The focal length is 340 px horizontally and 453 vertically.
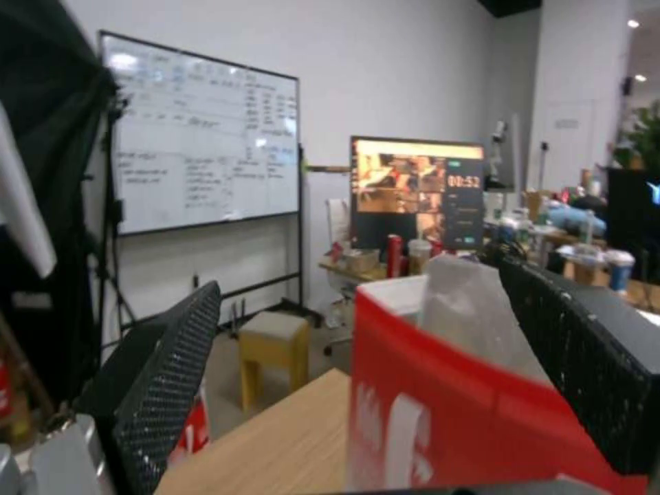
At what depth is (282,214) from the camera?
281.6 centimetres

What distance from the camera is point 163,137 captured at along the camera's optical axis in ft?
6.786

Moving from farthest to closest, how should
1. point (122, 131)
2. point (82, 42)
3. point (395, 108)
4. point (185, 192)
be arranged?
1. point (395, 108)
2. point (185, 192)
3. point (122, 131)
4. point (82, 42)

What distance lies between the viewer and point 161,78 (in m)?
2.029

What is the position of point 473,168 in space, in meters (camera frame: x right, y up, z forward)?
(0.637, 0.270, 1.463)

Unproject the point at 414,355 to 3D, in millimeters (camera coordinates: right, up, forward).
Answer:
(61, -56, 238)

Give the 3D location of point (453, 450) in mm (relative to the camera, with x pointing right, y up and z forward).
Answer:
(81, -98, 216)

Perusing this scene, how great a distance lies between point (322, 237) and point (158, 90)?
1594 millimetres

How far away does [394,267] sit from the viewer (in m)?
1.399

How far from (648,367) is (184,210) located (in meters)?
2.377

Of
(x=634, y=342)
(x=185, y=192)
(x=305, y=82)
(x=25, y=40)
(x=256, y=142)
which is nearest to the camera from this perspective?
(x=634, y=342)

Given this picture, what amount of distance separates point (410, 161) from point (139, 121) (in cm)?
158.9

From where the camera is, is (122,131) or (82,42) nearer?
(82,42)

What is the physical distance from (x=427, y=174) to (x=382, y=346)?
49.83 inches

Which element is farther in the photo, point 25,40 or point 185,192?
point 185,192

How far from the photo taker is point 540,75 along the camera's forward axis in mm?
4649

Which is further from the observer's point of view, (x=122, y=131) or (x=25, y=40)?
(x=122, y=131)

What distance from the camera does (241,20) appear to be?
2446mm

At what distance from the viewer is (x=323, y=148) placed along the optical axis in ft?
10.289

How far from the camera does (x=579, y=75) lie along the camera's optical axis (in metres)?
4.301

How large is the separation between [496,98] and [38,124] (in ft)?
19.135

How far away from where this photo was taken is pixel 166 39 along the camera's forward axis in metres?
2.103

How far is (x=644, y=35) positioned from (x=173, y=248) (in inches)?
223.27
